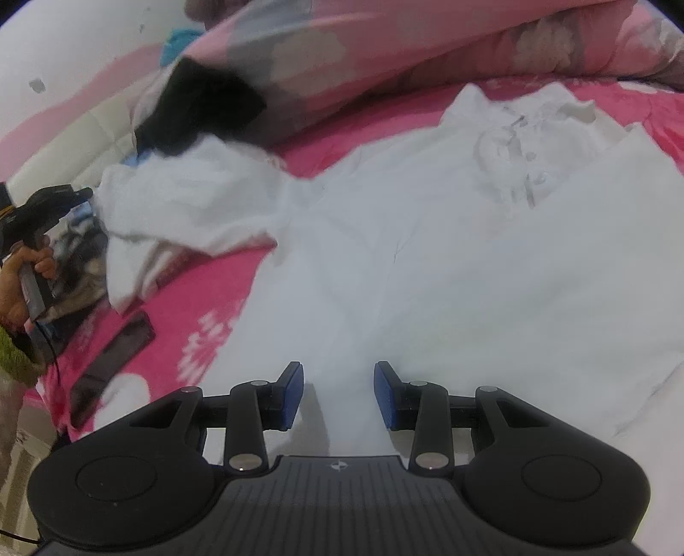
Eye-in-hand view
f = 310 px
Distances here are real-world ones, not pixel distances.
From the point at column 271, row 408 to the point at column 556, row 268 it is 178 millimeters.
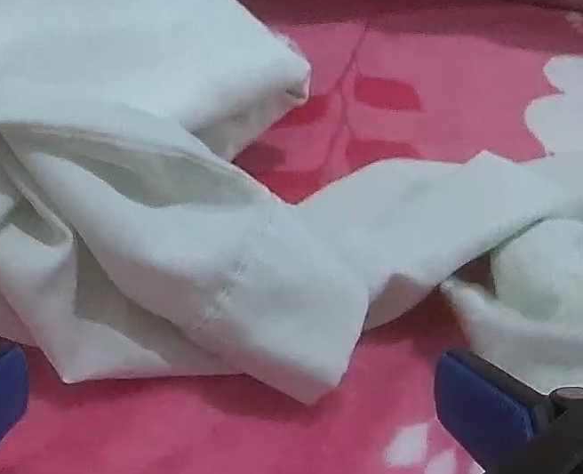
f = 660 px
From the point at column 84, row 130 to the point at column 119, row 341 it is 65 millimeters.
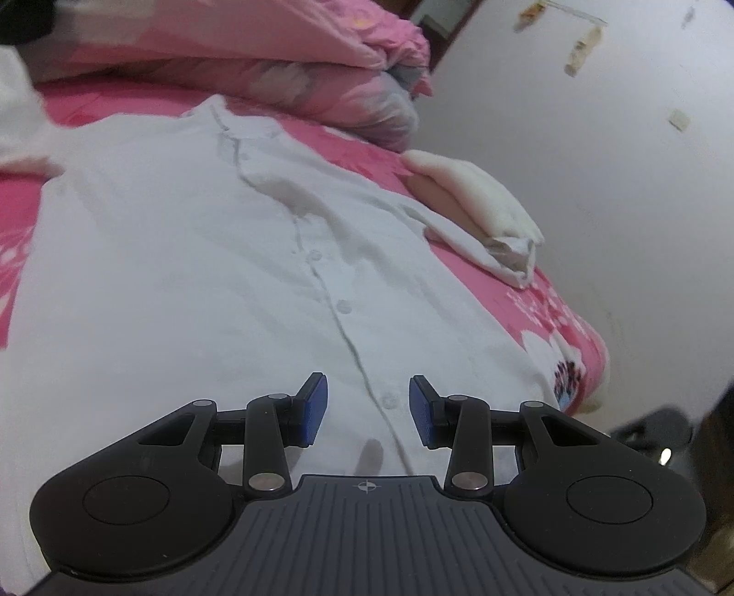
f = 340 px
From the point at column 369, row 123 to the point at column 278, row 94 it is 246 millimeters.
